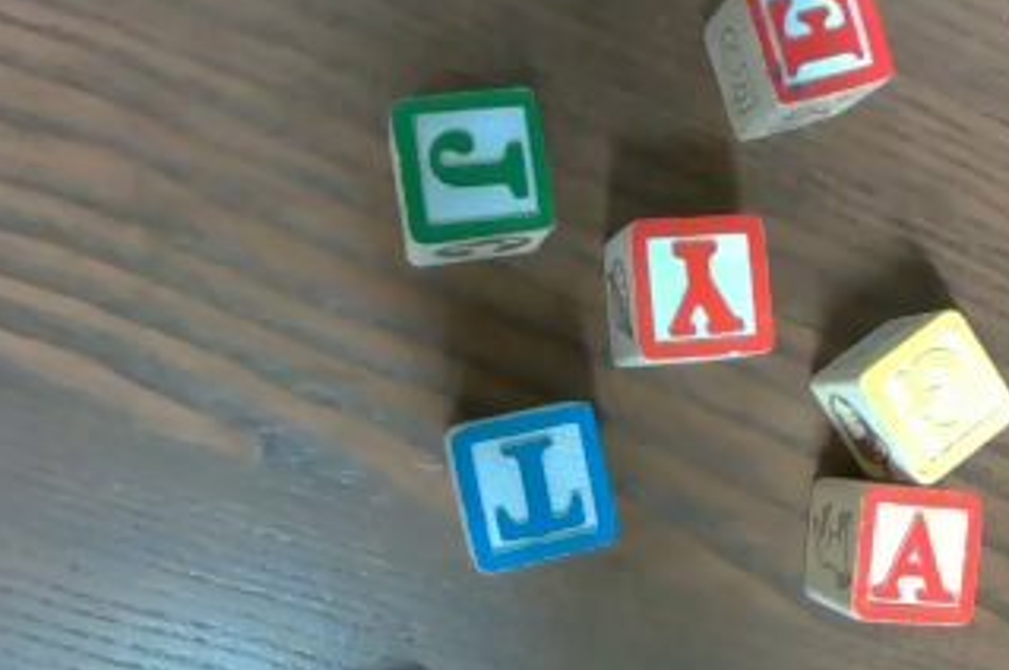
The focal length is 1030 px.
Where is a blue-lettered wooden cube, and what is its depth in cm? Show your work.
Position in the image: (532, 491)
Edges: (516, 411), (549, 559)
Span in the image = √((549 - 516)² + (559 - 411)²) = 152 px
Actual span ≈ 3.1 cm
Distance = focal length × actual span / span in the image = 1030 × 3.1 / 152 = 21.0 cm
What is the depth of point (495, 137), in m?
0.211
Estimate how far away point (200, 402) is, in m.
0.224
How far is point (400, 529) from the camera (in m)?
0.233
